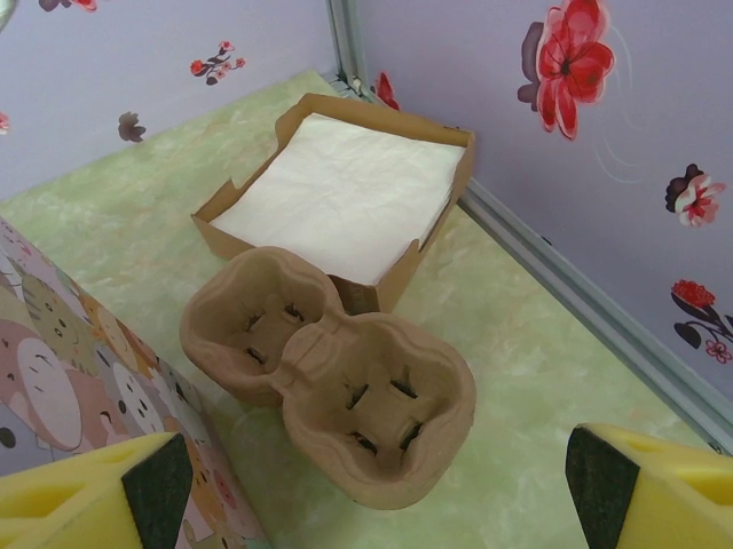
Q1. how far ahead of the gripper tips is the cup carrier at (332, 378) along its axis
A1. 6.7in

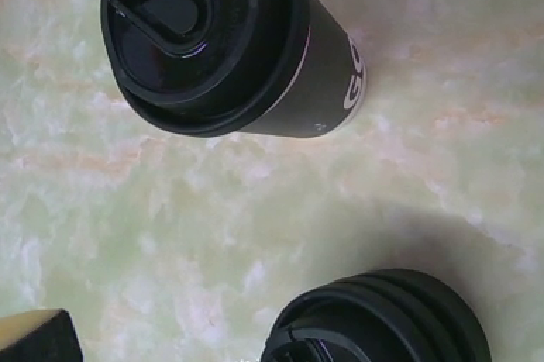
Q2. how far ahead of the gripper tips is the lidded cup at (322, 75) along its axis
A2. 5.8in

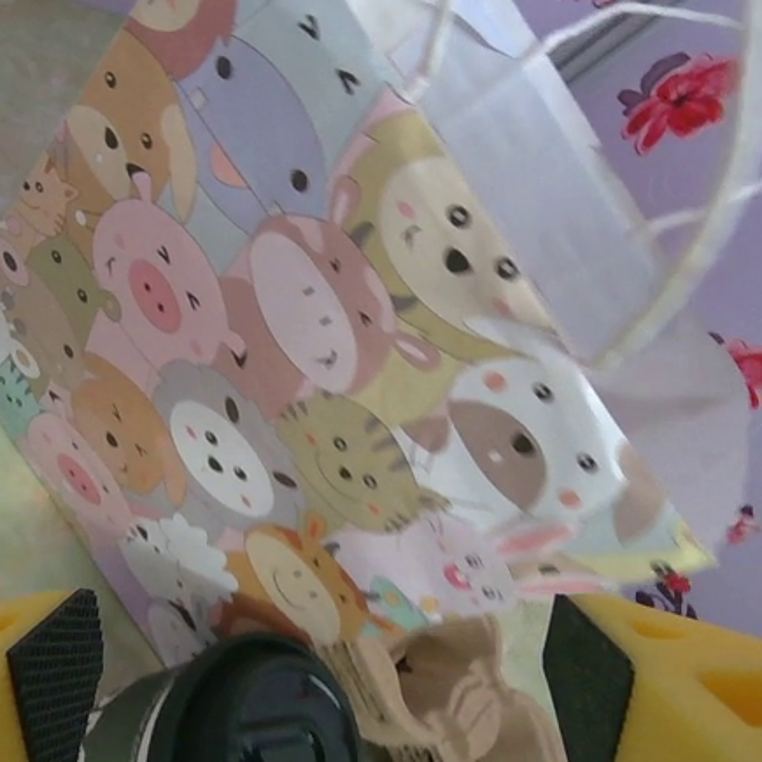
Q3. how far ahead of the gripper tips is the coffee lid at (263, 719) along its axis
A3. 3.0in

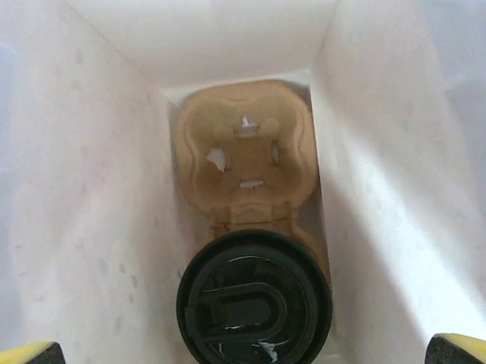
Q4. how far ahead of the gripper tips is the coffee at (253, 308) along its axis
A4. 3.7in

